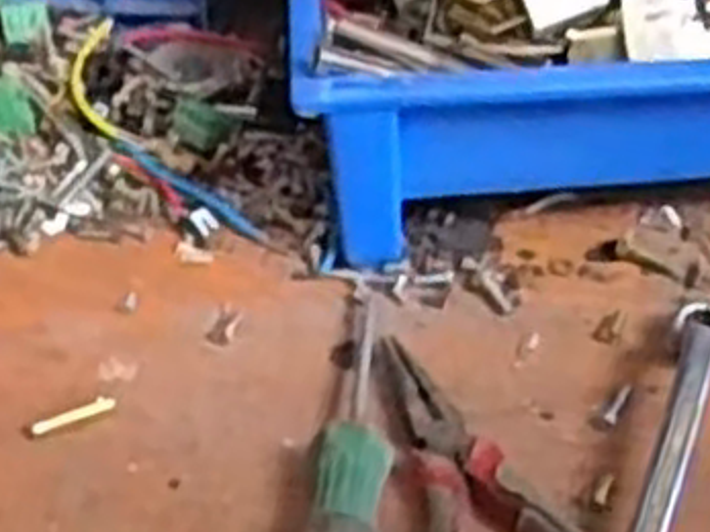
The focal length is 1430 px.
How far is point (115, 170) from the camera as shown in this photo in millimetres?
626

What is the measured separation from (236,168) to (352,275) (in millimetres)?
88

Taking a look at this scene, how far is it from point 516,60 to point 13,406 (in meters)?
0.229

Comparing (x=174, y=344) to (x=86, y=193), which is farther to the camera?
(x=86, y=193)

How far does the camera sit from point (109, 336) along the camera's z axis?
555mm

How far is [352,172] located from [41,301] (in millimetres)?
133

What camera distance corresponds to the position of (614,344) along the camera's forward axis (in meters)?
0.547

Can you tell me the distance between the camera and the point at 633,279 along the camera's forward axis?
22.80 inches

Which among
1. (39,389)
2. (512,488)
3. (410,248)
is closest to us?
(512,488)

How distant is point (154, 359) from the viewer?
1.788 ft

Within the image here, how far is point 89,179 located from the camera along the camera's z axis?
62.4cm

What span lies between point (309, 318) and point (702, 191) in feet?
0.599

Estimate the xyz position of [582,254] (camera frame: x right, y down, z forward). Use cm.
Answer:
(9.5, -0.5, 59.2)

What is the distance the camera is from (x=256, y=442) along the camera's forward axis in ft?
1.672

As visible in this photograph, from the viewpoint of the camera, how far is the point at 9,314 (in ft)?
1.851

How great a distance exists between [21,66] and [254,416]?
0.239m

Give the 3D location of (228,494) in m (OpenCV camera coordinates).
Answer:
(-0.043, 0.078, 0.491)

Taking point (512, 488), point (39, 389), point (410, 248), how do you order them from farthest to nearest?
point (410, 248), point (39, 389), point (512, 488)

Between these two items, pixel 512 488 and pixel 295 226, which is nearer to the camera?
pixel 512 488

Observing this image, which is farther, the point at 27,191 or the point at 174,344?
the point at 27,191

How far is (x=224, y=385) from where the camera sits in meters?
0.533

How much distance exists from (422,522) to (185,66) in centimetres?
30.4

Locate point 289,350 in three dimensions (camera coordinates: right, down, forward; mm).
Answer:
(-25, 33, 546)
